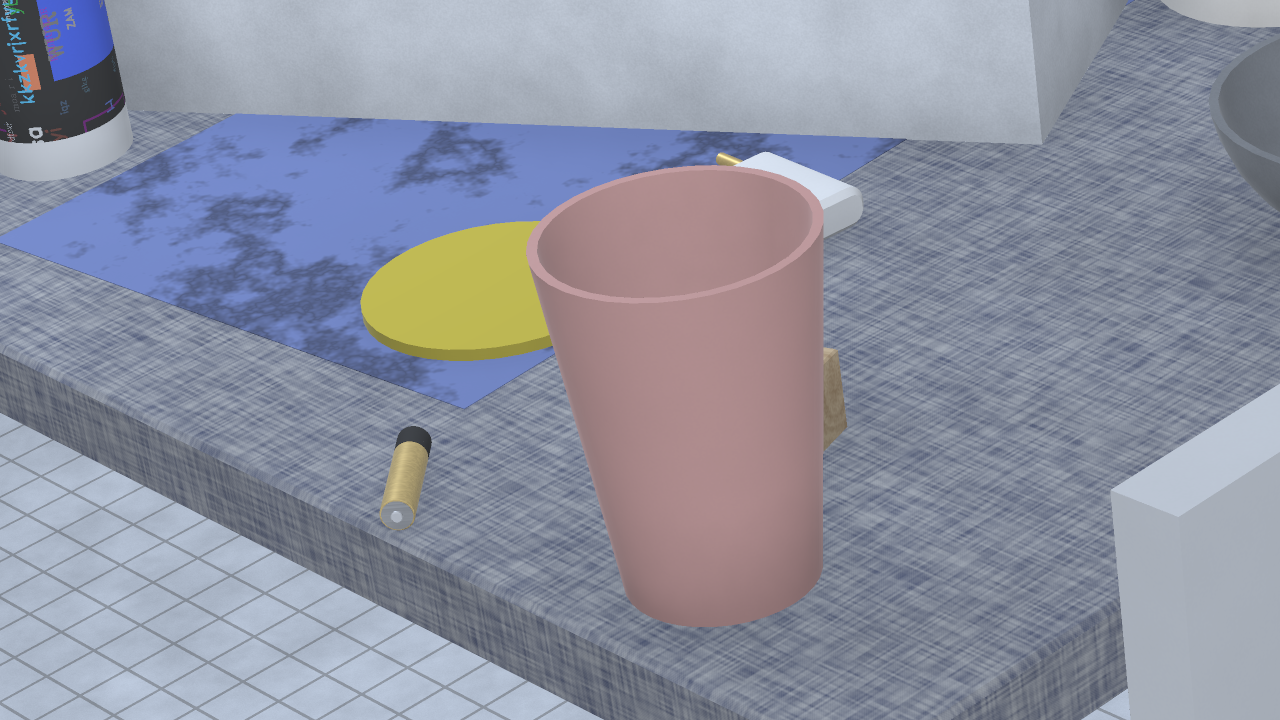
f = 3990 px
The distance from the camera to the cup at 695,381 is 1.05 m.
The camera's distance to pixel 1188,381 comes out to 1.18 m.
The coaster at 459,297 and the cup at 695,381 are 0.25 m apart.
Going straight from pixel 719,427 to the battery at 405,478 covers 0.15 m.
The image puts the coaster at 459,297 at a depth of 1.28 m.
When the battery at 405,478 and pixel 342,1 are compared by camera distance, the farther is pixel 342,1.
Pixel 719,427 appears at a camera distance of 1.06 m.
